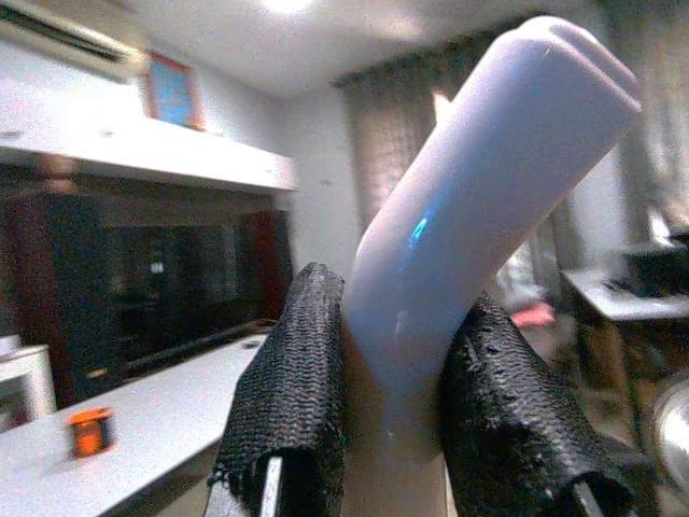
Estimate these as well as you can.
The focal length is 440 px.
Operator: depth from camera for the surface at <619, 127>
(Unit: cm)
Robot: 6.8
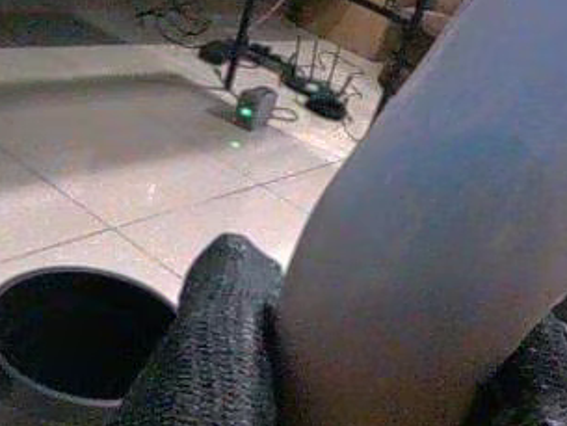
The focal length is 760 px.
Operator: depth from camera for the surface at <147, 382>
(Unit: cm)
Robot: 6.6
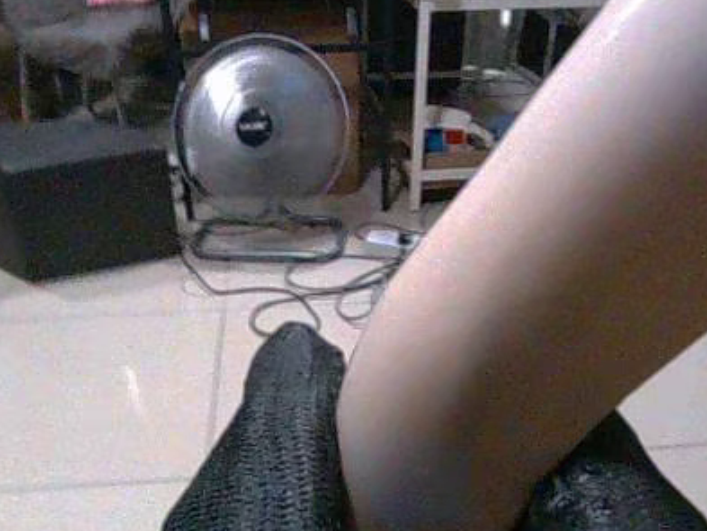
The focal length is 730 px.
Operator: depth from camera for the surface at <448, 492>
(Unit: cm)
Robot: 6.5
